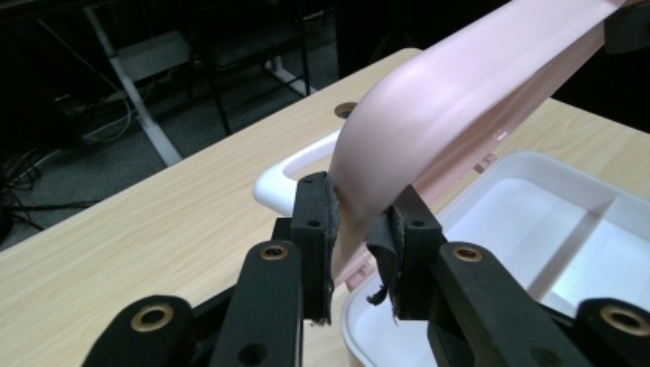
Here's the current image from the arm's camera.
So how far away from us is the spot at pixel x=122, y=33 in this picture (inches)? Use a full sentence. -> The spot at pixel x=122, y=33 appears at a camera distance of 62.8 in.
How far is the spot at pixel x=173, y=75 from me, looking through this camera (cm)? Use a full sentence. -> From the viewpoint of this photo, the spot at pixel x=173, y=75 is 188.1 cm away.
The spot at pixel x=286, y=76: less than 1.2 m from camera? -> No
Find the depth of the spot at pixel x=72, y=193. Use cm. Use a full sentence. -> The distance from the camera to the spot at pixel x=72, y=193 is 142.3 cm.
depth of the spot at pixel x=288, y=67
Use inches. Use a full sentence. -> Looking through the camera, the spot at pixel x=288, y=67 is about 74.7 in away.
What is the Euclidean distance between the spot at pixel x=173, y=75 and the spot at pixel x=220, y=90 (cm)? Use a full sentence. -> In the real scene, the spot at pixel x=173, y=75 and the spot at pixel x=220, y=90 are separated by 29.4 cm, point to point.
